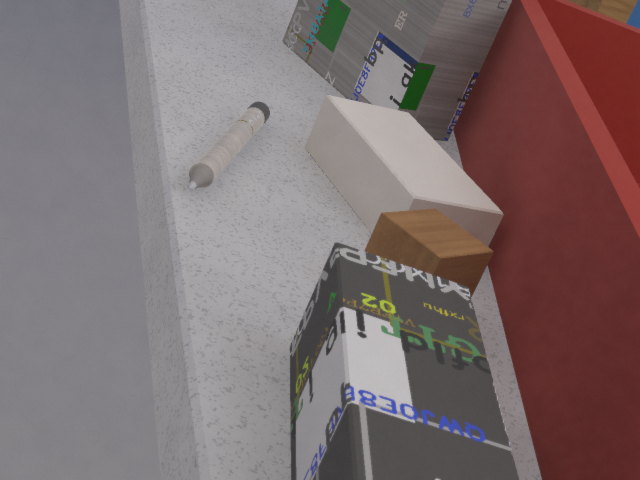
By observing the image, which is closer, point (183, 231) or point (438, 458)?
point (438, 458)

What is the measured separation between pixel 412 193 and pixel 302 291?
0.229 feet

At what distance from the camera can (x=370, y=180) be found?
21.25 inches

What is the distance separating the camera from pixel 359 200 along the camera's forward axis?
0.55 meters

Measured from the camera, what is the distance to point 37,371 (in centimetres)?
165.9

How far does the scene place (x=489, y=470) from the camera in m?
0.33

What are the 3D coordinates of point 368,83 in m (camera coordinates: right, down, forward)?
(0.023, -0.074, 0.658)

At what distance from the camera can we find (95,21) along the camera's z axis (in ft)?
9.36

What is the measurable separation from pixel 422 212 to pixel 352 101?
114 millimetres

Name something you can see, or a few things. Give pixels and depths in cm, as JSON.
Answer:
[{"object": "box", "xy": [394, 167], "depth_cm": 53.1}]

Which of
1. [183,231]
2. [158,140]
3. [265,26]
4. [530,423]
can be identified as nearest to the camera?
[530,423]

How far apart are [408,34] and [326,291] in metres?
0.26

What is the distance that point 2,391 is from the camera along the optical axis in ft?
5.24

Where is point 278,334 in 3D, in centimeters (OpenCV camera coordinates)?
(-1.3, 3.0, 43.6)

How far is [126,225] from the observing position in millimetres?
2088

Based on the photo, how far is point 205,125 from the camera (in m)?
0.57

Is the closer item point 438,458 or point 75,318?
point 438,458

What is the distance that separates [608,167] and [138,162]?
201mm
